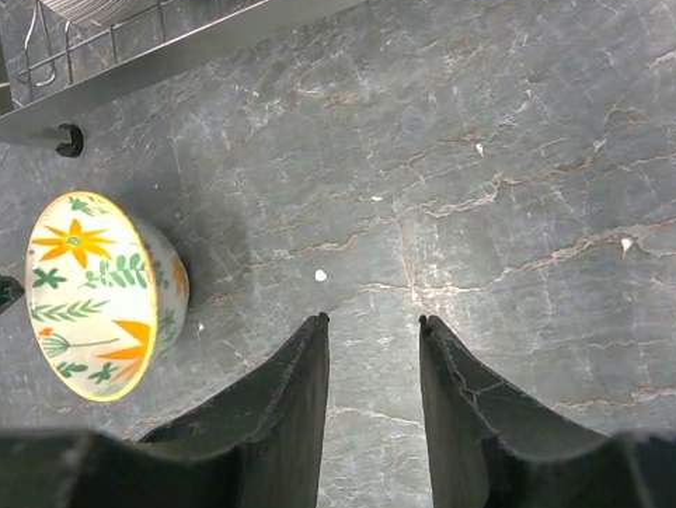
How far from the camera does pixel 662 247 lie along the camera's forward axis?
0.221 metres

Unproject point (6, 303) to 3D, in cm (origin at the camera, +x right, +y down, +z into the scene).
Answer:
(-18.8, 2.9, 32.2)

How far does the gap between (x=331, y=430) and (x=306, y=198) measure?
13.2 cm

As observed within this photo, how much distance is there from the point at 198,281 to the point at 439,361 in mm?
270

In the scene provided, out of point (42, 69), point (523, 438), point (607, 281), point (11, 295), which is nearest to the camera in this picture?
point (523, 438)

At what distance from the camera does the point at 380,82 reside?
283 millimetres

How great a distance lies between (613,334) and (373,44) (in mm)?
184

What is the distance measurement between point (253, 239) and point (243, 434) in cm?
26.1

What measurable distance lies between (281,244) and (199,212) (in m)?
0.065

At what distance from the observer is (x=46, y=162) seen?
42.4 cm

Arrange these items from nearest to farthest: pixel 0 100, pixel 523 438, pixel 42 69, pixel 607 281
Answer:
pixel 523 438
pixel 607 281
pixel 0 100
pixel 42 69

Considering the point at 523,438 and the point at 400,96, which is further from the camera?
the point at 400,96

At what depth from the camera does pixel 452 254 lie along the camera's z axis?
26.9 cm

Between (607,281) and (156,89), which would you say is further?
(156,89)

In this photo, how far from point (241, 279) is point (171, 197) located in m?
0.076

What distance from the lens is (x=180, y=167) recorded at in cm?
35.6

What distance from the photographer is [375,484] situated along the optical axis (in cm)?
29.9

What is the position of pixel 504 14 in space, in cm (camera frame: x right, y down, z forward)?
(7.6, -11.0, 24.9)

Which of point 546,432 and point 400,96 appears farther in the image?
point 400,96

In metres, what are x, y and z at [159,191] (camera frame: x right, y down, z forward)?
(-0.116, -0.040, 0.367)

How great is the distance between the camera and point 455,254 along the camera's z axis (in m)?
0.268

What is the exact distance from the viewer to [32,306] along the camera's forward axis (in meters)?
0.353

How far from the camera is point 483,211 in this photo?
260 mm
